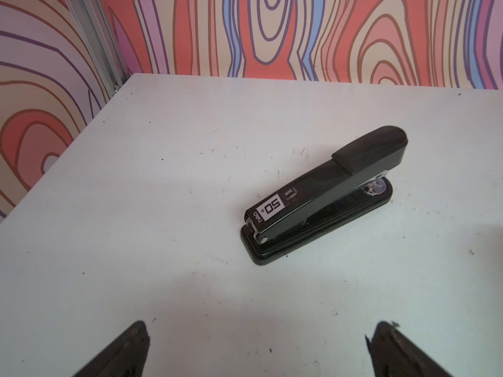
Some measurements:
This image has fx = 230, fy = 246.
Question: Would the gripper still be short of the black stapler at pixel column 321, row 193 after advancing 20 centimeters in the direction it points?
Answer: No

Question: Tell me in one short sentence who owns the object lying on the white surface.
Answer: I can't tell who owns it from the photo.

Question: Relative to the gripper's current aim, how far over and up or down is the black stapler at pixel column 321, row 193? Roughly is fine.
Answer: Centering the claw on the black stapler at pixel column 321, row 193 means moving it 5 centimeters right and 2 centimeters up.

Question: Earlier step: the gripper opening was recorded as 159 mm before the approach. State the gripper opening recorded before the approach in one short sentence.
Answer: The recorded gripper opening was 159 mm.

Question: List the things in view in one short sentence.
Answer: A black stapler on a white tabletop, a colourful swirl-patterned backdrop and two dark gripper fingers are in view.

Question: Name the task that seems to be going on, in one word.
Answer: Grasping

